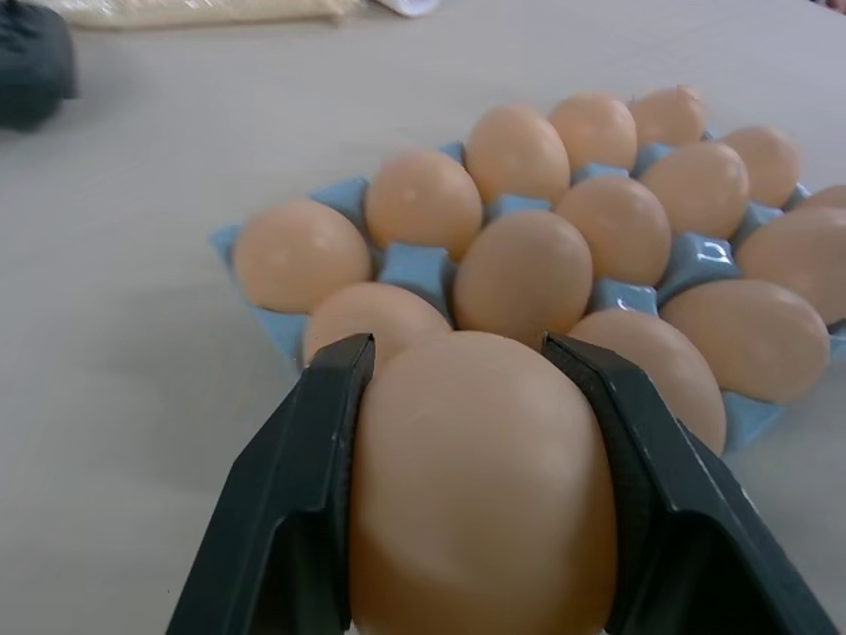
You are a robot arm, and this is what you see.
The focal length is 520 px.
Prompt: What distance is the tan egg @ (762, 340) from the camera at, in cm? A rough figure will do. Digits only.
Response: 14

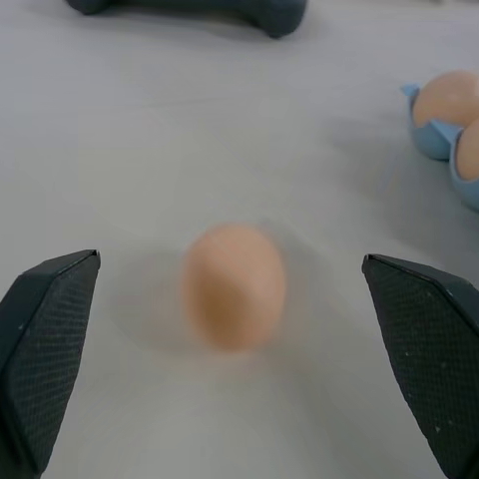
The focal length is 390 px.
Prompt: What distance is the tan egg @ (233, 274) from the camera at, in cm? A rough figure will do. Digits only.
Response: 13

